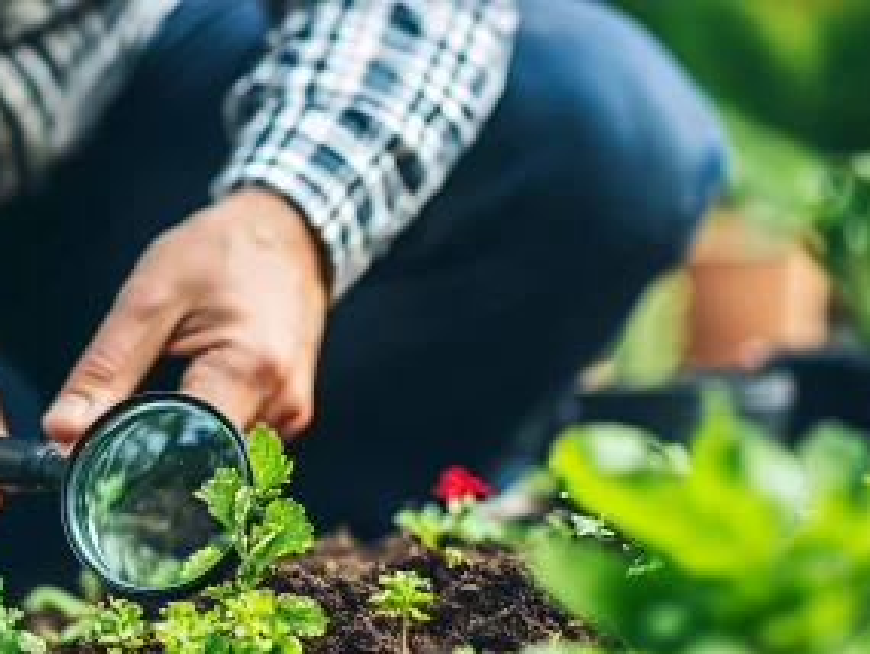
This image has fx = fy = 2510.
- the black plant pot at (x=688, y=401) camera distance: 1.86 m
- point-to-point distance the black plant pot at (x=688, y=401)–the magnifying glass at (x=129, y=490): 0.82 m
